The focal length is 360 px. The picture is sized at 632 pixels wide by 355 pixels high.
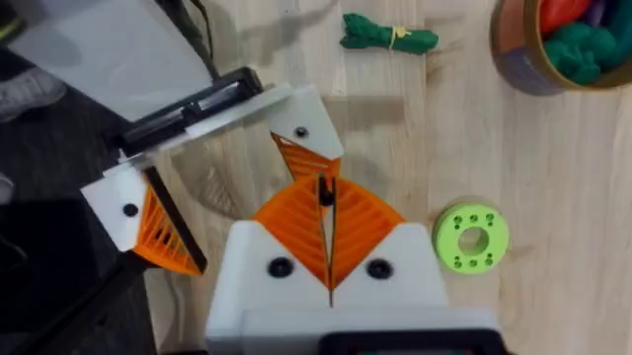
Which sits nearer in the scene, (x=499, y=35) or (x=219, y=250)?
(x=499, y=35)

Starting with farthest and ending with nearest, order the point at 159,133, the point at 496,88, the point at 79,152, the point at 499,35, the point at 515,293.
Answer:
the point at 79,152, the point at 515,293, the point at 496,88, the point at 499,35, the point at 159,133

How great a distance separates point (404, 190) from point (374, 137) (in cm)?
7.5

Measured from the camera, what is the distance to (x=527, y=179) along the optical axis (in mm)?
444

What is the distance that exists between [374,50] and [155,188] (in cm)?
27.7

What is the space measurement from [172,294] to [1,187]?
1299 millimetres

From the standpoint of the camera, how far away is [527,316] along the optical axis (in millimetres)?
479

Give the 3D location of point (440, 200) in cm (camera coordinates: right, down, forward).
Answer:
(14.8, 3.5, 44.4)

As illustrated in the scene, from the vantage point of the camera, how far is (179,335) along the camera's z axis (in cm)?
46.2

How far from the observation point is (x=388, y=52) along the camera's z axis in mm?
409

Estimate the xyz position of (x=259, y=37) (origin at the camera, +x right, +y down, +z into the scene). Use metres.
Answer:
(-0.068, -0.149, 0.401)

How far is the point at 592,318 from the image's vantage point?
0.484m

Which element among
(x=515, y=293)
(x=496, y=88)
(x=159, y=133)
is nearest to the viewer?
(x=159, y=133)

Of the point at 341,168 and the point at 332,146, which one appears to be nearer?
the point at 332,146

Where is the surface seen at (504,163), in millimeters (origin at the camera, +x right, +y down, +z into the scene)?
(223, -11, 439)

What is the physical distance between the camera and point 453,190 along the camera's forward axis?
0.442 meters

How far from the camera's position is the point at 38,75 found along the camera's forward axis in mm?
1183

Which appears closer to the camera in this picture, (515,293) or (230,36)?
(230,36)

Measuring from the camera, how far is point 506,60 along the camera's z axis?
38.9cm

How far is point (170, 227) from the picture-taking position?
0.269m

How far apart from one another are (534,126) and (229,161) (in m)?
0.366

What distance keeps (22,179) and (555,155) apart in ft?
5.497

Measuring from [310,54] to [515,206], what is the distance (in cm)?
31.2
